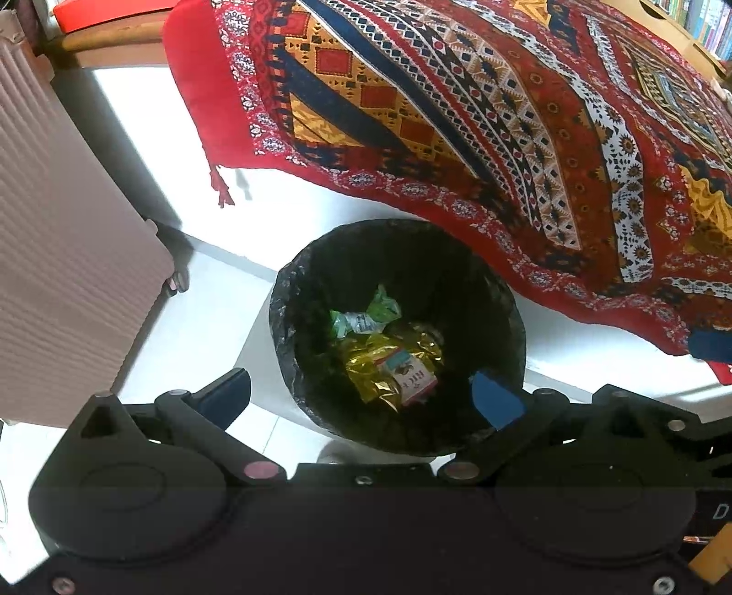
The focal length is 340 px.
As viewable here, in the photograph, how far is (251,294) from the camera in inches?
31.58

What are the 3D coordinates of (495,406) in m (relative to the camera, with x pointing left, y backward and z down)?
(-0.049, -0.114, 0.044)

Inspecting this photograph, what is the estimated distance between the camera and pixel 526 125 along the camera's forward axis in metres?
0.207

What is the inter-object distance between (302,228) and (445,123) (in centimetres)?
35.1

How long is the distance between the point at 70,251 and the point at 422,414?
2.031ft

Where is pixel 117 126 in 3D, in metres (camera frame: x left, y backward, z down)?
(0.442, -0.443, -0.291)

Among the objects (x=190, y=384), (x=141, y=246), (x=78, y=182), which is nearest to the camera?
(x=78, y=182)

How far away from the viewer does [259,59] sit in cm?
21.1

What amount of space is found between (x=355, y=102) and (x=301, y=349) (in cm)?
26.8

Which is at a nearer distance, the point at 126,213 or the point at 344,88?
the point at 344,88

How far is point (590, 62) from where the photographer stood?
0.200 meters

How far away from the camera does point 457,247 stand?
0.425 m

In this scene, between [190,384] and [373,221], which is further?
[190,384]

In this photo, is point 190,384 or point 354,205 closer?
point 354,205

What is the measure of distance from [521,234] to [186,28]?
35.5 centimetres

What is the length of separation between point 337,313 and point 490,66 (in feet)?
1.272

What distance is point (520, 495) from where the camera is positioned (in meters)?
0.048

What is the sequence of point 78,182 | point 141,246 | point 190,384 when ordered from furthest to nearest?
point 190,384, point 141,246, point 78,182

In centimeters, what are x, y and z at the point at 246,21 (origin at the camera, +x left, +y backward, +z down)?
(8.6, -18.4, -19.7)

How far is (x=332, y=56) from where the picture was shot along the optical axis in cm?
20.2

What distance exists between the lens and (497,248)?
0.339 m

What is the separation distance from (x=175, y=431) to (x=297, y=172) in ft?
1.100

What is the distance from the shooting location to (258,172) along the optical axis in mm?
450
